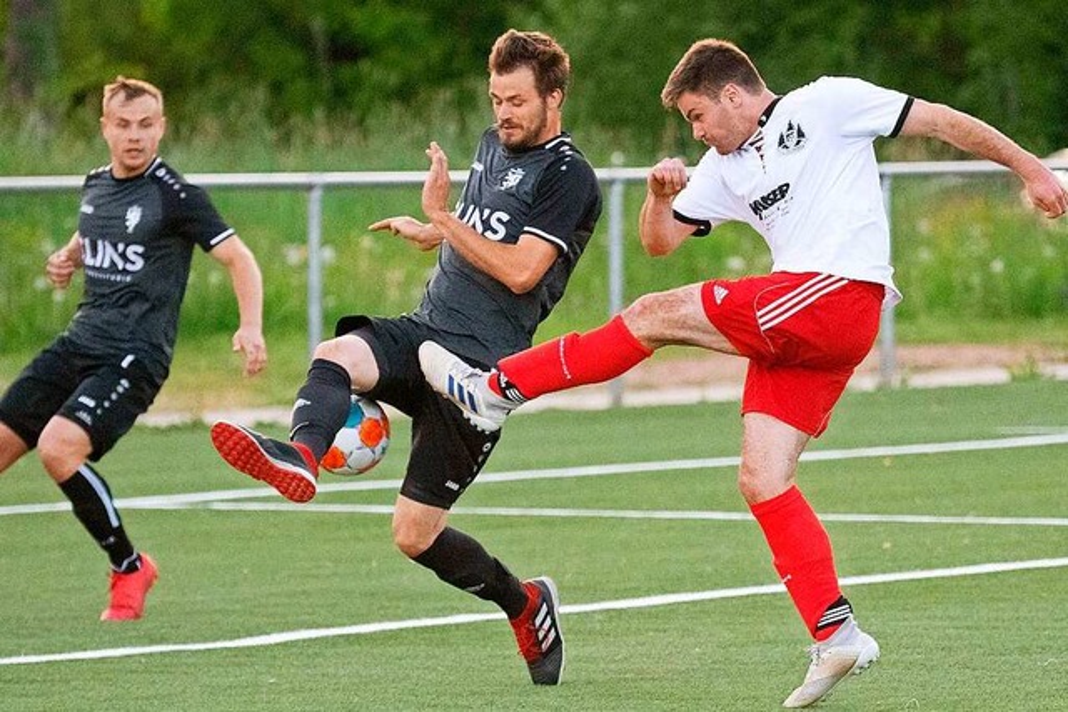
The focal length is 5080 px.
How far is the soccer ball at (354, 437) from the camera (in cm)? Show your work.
Opposite edges: (376, 403), (340, 475)
Physical span ≈ 26.0 cm
Span in pixels = √((376 - 340)² + (475 - 403)²) = 80 px
Depth = focal length · physical span / span in pixels = 5080 · 26.0 / 80 = 1651.0 cm
